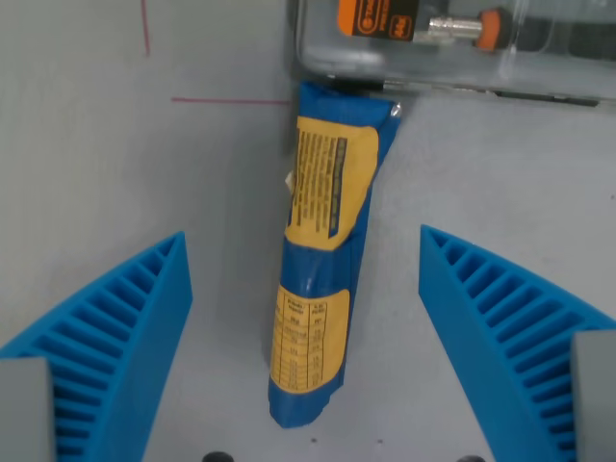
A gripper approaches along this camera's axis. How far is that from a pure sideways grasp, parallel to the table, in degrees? Roughly 62 degrees
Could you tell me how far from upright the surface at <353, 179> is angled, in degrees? Roughly 82 degrees
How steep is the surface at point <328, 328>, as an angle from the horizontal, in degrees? Roughly 32 degrees
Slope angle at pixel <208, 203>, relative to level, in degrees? Roughly 0 degrees
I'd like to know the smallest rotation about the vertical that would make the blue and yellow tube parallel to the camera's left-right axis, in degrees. Roughly 82 degrees
